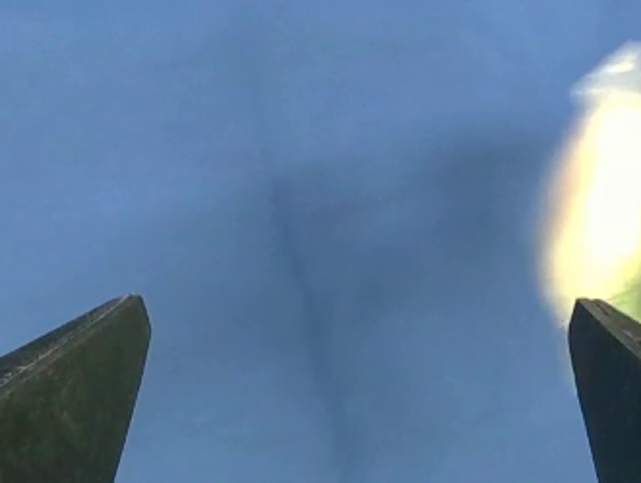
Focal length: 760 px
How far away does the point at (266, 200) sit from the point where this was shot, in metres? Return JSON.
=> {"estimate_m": 0.342}
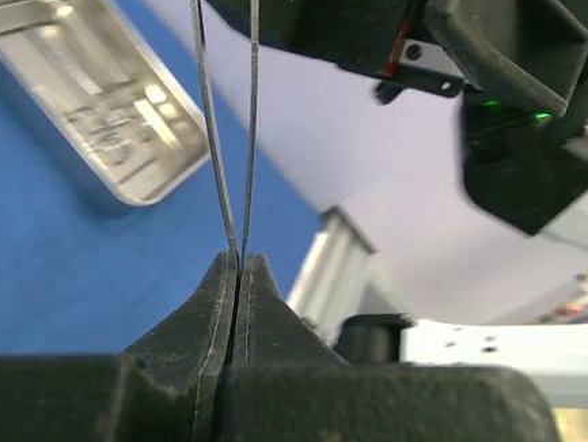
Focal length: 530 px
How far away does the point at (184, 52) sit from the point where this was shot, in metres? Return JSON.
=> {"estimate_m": 0.677}
